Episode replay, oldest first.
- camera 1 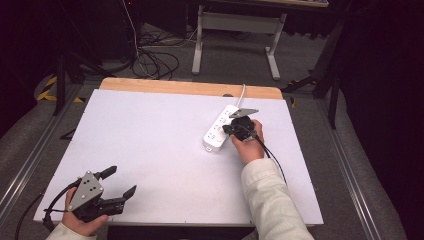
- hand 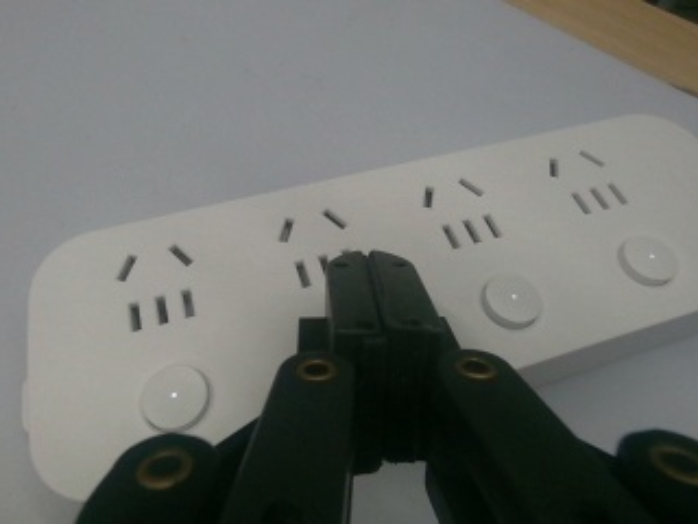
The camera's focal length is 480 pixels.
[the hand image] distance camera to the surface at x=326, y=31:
22.5 cm
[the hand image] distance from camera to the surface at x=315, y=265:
12.2 cm
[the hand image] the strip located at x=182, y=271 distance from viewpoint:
11.7 cm
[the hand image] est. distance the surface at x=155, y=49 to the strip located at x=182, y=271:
14.2 cm
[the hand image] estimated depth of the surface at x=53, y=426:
9.5 cm
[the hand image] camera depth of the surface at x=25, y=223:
15.5 cm
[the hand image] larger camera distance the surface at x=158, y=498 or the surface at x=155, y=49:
The surface at x=155, y=49
